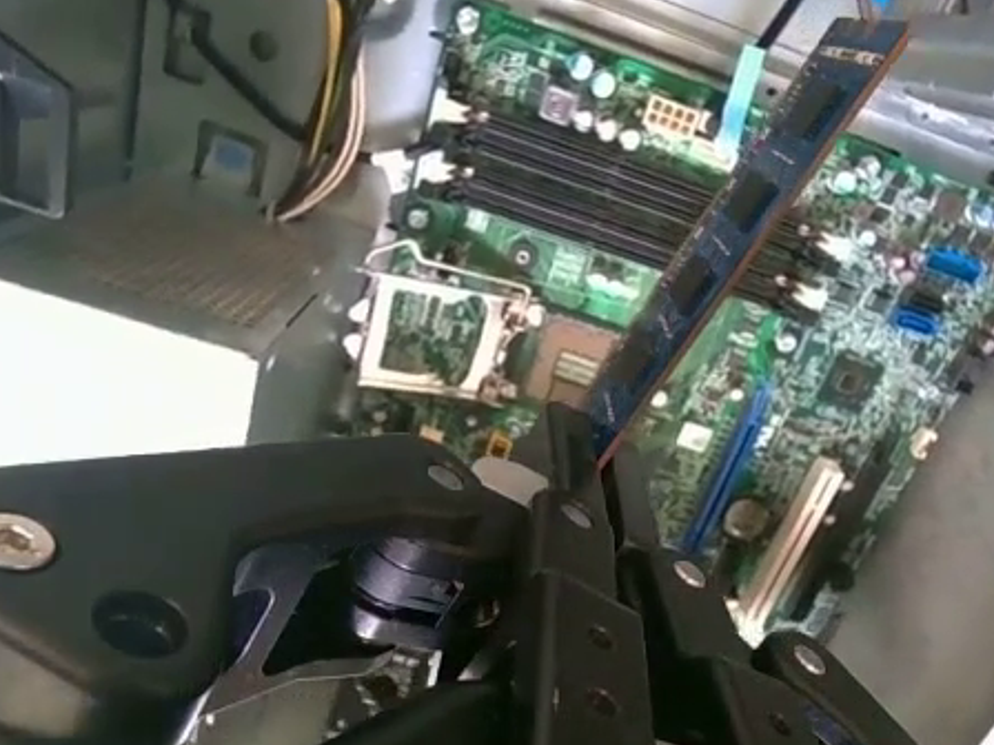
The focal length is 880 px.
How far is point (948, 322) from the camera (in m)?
0.35
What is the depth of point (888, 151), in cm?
32.9
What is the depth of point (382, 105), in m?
0.33
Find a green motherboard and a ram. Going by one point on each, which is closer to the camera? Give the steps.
Green motherboard: pixel (888, 291), depth ≈ 34.9 cm
Ram: pixel (739, 213), depth ≈ 14.3 cm
Compare the depths: 14.3 < 34.9
Closer: ram
